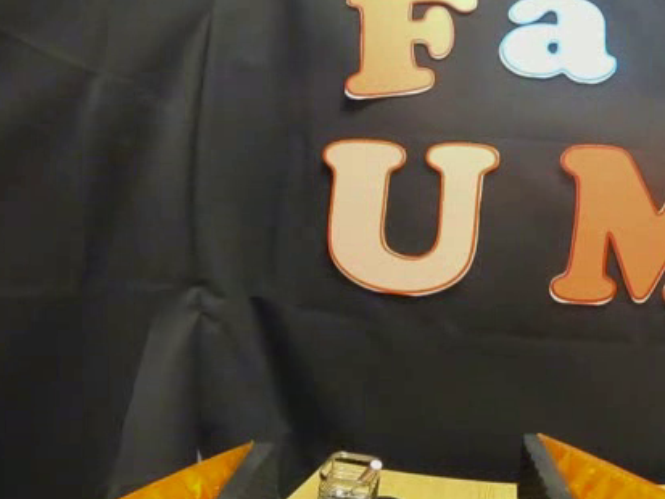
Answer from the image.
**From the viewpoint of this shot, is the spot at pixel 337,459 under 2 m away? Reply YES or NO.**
YES

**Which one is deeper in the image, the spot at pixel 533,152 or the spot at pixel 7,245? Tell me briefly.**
Farther: the spot at pixel 533,152

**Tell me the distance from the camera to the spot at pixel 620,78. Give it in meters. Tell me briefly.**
Approximately 0.799 m.

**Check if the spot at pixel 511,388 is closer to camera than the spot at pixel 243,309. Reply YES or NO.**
YES

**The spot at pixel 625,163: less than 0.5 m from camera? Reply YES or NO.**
NO

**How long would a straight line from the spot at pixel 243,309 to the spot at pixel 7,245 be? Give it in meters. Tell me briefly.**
The distance is about 0.521 m.

